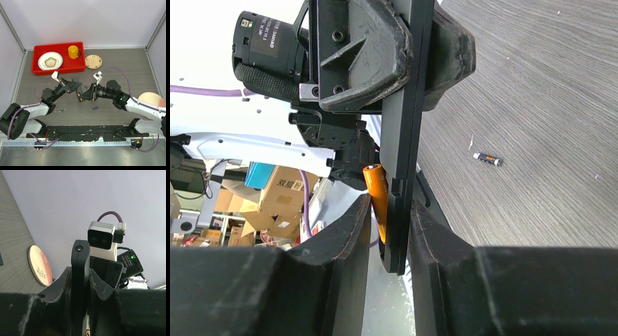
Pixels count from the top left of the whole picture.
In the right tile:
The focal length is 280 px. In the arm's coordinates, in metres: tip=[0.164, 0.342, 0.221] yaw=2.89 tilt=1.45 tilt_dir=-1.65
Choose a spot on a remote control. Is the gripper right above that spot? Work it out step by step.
Remote control: at (404, 133)
Going straight down, the gripper lands at: (572, 247)
Offset right in the image: about 0.047 m, after correcting for the viewing angle (in raw pixels, the point is left of the landing spot)
Offset up in the image: about 0.008 m
Image right, in the arm's axes = (cos(yaw), sin(yaw)) = (cos(2.89), sin(2.89)) = (-0.969, 0.249)
Image up, in the arm's axes = (-sin(yaw), cos(yaw)) = (-0.249, -0.969)
Move = offset right * image right + offset up * image up = 0.047 * (-0.969, 0.249) + 0.008 * (-0.249, -0.969) = (-0.048, 0.004) m
New position = tip + move = (0.164, 0.342) + (-0.048, 0.004) = (0.116, 0.346) m
Length of the move = sqrt((-0.048)^2 + 0.004^2) = 0.048 m
Lined up (within 0.02 m)? 0.048 >= 0.02, so no
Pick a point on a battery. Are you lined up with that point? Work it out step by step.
Battery: at (486, 159)
Going straight down, the gripper lands at: (572, 247)
Offset right in the image: about -0.066 m
Offset up in the image: about 0.120 m
Image right, in the arm's axes = (cos(yaw), sin(yaw)) = (cos(2.89), sin(2.89)) = (-0.969, 0.249)
Image up, in the arm's axes = (-sin(yaw), cos(yaw)) = (-0.249, -0.969)
Move = offset right * image right + offset up * image up = -0.066 * (-0.969, 0.249) + 0.120 * (-0.249, -0.969) = (0.034, -0.133) m
New position = tip + move = (0.164, 0.342) + (0.034, -0.133) = (0.198, 0.209) m
Length of the move = sqrt(0.034^2 + (-0.133)^2) = 0.137 m
Lined up (within 0.02 m)? 0.137 >= 0.02, so no
